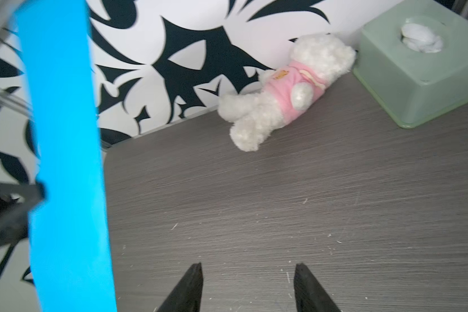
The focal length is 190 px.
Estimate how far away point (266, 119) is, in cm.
37.5
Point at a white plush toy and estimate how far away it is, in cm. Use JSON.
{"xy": [260, 112], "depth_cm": 38.0}
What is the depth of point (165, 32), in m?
0.442
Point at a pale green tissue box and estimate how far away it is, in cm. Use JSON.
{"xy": [418, 84], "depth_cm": 28.8}
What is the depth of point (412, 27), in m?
0.316
